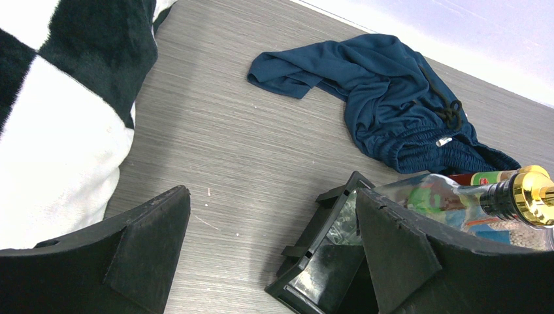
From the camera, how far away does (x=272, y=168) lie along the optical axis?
409 millimetres

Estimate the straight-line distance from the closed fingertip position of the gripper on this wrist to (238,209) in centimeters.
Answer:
24.0

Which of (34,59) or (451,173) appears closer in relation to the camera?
(34,59)

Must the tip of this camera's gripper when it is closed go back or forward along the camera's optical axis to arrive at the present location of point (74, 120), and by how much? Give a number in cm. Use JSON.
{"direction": "forward", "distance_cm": 4.3}

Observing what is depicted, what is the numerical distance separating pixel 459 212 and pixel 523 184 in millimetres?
48

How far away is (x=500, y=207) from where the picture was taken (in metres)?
0.187

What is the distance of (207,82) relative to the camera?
413mm

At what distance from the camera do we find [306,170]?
42.5 centimetres

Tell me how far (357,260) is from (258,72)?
31.3cm

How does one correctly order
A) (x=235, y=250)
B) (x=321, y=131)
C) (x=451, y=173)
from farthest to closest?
1. (x=451, y=173)
2. (x=321, y=131)
3. (x=235, y=250)

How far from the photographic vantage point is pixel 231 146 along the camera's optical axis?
39.8 cm

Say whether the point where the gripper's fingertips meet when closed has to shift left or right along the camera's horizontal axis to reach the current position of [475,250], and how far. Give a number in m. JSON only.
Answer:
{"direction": "right", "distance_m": 0.047}

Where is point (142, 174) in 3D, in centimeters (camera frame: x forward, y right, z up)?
(35.3, -16.8, -1.9)

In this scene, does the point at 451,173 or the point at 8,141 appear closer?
the point at 8,141

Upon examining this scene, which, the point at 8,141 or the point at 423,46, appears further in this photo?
the point at 423,46

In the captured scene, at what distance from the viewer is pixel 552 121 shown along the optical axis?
659 mm

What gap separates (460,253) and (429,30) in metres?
0.616

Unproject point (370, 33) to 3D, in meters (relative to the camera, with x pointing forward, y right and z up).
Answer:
(0.513, 0.172, 0.229)

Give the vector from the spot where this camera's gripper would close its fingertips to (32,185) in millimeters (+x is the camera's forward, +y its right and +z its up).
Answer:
(20, -146, 2)

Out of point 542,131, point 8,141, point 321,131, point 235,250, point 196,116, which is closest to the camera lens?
point 8,141

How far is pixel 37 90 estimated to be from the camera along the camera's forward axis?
166 mm

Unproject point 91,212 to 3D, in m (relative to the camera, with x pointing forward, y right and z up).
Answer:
(0.234, -0.155, -0.045)

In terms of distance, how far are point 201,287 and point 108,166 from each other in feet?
0.615

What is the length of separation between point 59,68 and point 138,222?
146 millimetres

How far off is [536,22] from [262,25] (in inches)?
19.36

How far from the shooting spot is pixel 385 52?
48.0 cm

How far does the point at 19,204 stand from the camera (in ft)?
0.540
